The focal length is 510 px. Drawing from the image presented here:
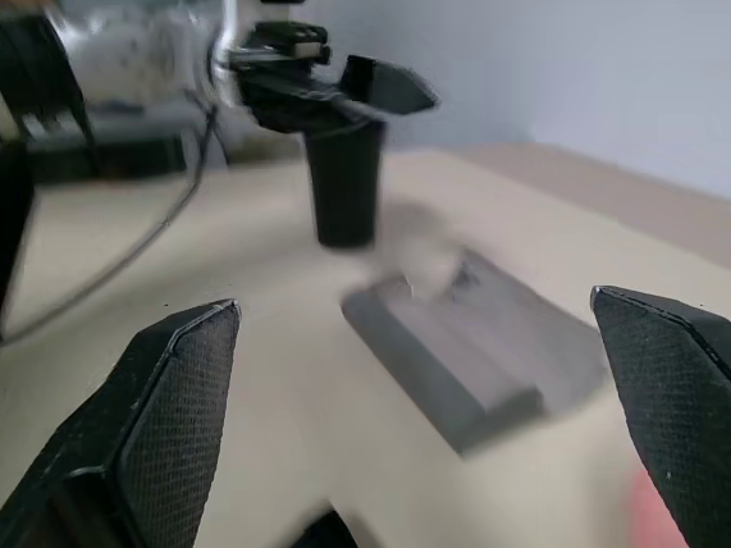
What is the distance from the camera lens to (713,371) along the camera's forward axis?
2.62 inches

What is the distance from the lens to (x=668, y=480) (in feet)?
0.248

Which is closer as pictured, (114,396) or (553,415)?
(114,396)

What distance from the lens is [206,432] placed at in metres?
0.080

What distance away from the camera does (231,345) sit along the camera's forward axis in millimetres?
95

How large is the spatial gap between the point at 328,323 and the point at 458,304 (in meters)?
0.104

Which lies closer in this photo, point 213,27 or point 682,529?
point 682,529

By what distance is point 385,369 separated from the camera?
0.331 metres

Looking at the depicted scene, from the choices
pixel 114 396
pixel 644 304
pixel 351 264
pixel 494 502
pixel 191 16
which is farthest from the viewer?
pixel 351 264

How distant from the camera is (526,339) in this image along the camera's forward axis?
14.04 inches

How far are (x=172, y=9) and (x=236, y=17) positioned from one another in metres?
0.044

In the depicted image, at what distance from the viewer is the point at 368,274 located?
0.445 metres

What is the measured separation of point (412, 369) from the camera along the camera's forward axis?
298 millimetres

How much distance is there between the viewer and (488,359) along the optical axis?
33.6 cm

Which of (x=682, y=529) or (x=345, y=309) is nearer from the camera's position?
(x=682, y=529)

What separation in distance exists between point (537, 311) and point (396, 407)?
0.502 ft

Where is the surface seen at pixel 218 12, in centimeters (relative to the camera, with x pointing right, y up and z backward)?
(-9.6, 17.1, -33.0)

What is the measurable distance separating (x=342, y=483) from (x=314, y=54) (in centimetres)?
27.1

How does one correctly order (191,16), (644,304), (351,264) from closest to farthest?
(644,304) < (191,16) < (351,264)

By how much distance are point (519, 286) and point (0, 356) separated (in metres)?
0.385

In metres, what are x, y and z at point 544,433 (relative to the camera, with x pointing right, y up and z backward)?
(0.101, -0.089, -0.279)

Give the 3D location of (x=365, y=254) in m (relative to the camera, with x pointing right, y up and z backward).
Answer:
(0.000, 0.019, -0.486)
